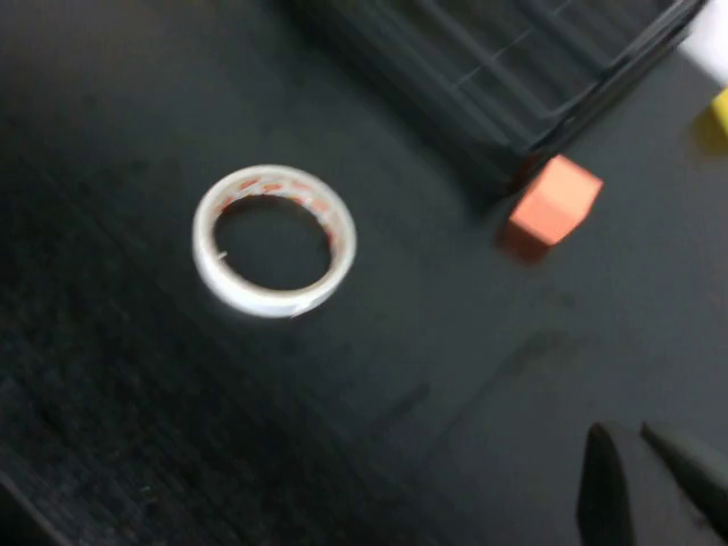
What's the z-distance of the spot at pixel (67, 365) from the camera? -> Depth: 358 mm.
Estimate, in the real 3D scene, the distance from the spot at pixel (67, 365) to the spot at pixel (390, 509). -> roughly 186 mm
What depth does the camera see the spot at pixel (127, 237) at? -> 397 mm, roughly.
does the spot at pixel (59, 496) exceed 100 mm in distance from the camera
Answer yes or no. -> Yes
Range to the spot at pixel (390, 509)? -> It's roughly 377 mm from the lens.
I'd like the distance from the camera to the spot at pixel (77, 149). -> About 410 mm.
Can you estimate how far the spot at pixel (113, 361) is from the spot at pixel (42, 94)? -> Best guess: 174 mm.
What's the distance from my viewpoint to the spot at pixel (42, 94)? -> It's 418 mm away.
